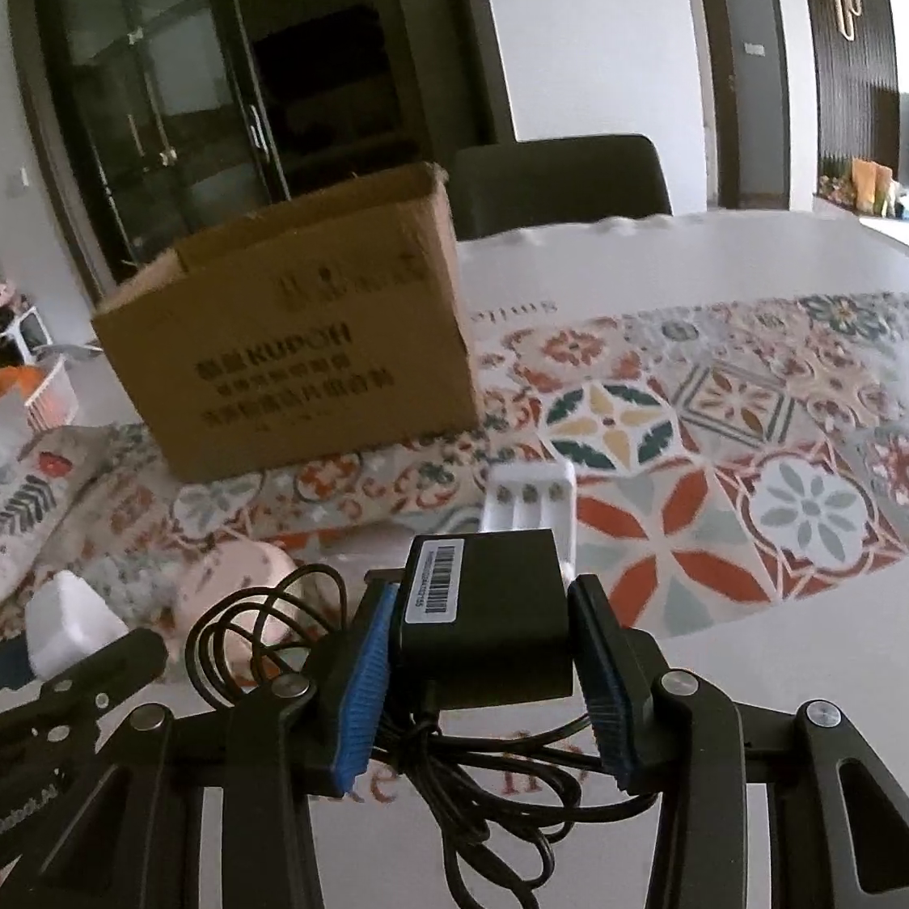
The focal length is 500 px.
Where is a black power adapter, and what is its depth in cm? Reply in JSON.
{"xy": [480, 621], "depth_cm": 10.5}
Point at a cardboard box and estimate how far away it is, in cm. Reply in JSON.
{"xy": [301, 329], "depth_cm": 25.3}
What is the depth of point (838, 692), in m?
0.151
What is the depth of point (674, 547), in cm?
22.6
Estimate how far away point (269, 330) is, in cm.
25.1
